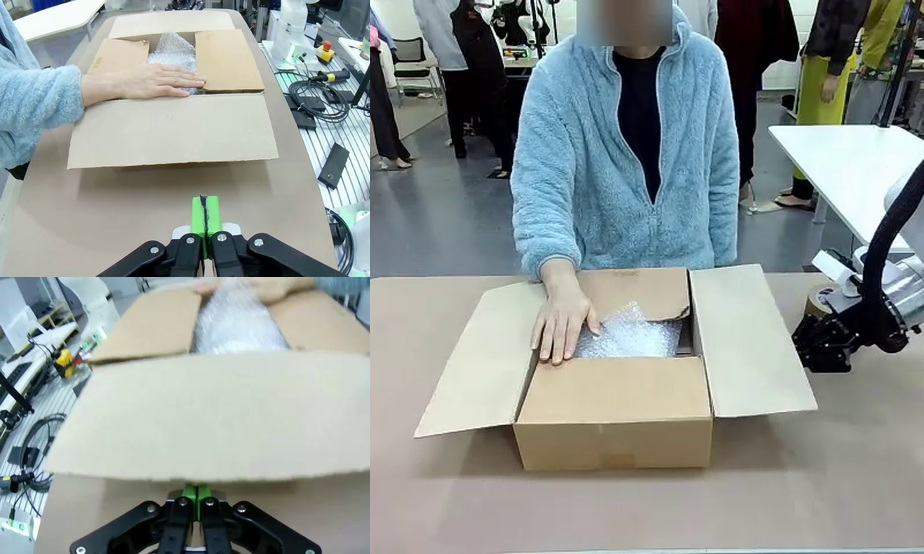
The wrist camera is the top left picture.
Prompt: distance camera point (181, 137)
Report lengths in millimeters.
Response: 352 mm

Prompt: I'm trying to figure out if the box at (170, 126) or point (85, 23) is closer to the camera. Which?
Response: The box at (170, 126)

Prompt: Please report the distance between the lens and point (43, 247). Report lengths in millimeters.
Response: 324 mm

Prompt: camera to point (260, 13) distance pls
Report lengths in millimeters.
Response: 2111 mm

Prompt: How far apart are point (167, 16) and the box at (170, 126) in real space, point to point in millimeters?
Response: 421 mm

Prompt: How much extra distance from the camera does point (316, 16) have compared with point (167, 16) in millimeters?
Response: 1206 mm

